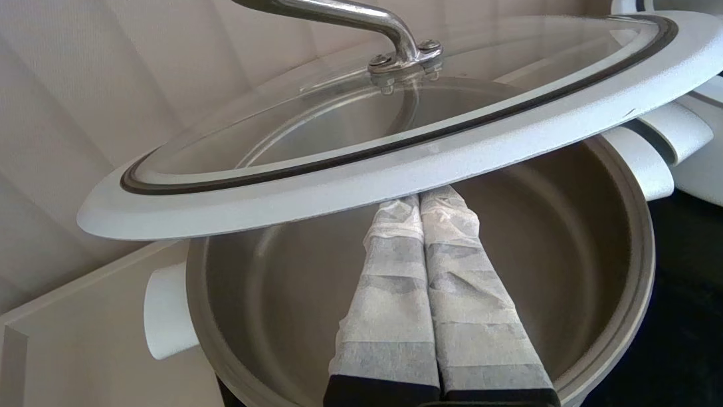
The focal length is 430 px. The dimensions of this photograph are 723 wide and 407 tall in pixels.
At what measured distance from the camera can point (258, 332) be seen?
0.344 m

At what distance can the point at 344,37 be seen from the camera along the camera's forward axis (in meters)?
0.430

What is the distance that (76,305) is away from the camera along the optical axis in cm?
44.9

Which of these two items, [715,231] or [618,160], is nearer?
[618,160]

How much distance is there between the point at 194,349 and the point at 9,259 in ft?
0.661

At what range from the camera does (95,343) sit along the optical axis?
1.408 ft

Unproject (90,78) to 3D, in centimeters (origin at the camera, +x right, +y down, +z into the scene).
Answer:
(-21.7, -9.9, 35.4)

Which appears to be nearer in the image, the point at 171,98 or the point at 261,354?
the point at 261,354

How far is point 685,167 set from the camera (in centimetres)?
34.7

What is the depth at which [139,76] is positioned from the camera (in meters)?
0.369

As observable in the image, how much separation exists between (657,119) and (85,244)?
537mm

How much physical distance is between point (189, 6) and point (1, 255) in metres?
0.298

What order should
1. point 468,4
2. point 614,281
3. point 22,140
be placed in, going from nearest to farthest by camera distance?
point 614,281 → point 22,140 → point 468,4

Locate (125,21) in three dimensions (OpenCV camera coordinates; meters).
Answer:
(-0.181, -0.139, 0.339)

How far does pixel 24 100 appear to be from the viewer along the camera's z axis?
34.4 cm

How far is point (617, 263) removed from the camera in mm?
276

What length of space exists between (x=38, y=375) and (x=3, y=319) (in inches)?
2.81

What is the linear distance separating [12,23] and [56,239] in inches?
8.18

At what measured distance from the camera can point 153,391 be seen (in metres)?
0.385

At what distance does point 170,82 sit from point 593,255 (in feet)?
1.246

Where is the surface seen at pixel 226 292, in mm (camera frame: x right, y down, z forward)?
(-104, 69, 336)

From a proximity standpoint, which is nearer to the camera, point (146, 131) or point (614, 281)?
point (614, 281)

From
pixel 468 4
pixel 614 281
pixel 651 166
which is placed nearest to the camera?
pixel 614 281
